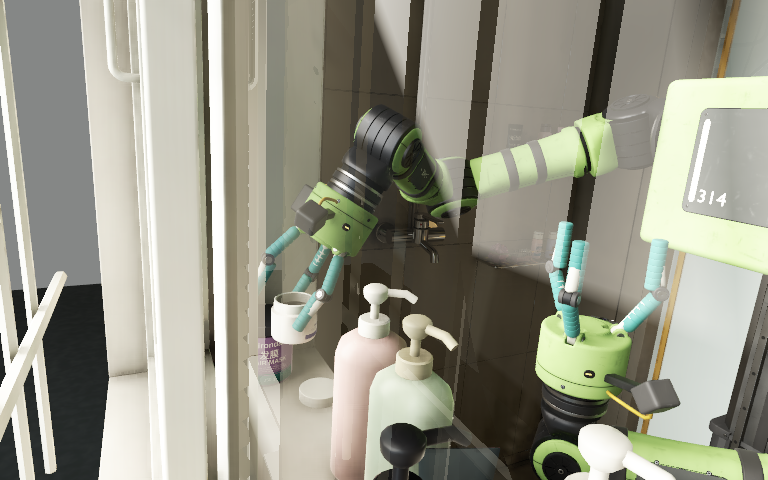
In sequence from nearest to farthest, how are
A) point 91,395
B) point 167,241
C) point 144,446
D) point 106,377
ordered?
point 167,241 < point 144,446 < point 91,395 < point 106,377

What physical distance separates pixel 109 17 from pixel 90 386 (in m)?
2.37

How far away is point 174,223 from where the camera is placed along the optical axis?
9.47 inches

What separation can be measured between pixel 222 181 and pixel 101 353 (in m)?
2.87

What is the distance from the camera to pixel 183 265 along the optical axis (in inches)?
9.73

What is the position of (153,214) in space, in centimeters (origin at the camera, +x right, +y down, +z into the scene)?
(-11.0, -1.2, 23.6)

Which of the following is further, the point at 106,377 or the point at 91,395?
the point at 106,377

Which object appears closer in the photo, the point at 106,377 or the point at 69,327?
the point at 106,377

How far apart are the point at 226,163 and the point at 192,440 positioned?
16.2cm

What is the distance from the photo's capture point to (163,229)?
0.24 m

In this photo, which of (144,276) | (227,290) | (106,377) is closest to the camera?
(227,290)

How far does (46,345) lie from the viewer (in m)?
2.75

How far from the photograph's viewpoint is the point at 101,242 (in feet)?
2.12

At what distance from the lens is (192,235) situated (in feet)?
0.81

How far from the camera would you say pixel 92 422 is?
212.4cm

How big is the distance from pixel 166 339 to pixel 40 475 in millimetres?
2097

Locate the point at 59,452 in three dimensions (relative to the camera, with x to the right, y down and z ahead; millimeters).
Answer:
(-1268, 831, 1933)

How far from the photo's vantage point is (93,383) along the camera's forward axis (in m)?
2.42

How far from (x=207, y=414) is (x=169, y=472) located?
302 millimetres

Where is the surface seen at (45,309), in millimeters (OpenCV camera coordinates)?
(-372, 76, 544)

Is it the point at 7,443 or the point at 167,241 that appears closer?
the point at 167,241

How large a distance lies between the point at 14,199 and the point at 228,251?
340 millimetres

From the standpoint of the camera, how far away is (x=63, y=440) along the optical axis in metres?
2.00
